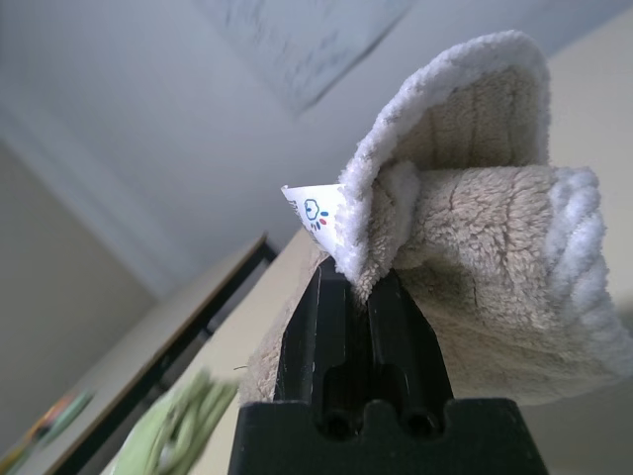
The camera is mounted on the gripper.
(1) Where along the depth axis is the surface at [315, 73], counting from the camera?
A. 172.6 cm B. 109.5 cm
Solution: B
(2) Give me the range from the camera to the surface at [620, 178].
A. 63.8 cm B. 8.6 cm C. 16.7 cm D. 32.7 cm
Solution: D
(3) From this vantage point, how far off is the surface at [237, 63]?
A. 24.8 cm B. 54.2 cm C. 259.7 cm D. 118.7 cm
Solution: D
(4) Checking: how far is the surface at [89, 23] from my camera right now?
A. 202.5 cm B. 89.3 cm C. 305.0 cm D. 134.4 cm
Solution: D
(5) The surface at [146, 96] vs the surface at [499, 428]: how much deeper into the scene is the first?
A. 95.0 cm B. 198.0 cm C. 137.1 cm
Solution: C
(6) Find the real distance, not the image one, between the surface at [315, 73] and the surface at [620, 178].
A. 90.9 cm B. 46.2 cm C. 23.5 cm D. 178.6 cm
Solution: A
